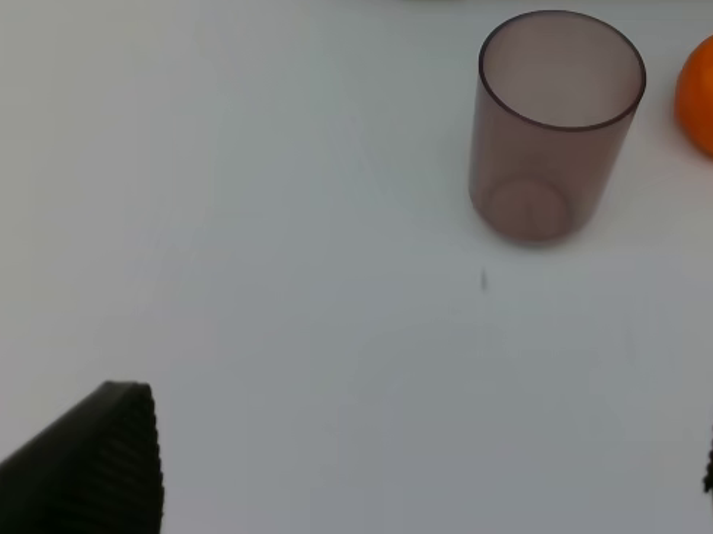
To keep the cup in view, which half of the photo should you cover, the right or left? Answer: left
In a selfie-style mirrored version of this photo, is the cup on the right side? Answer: no
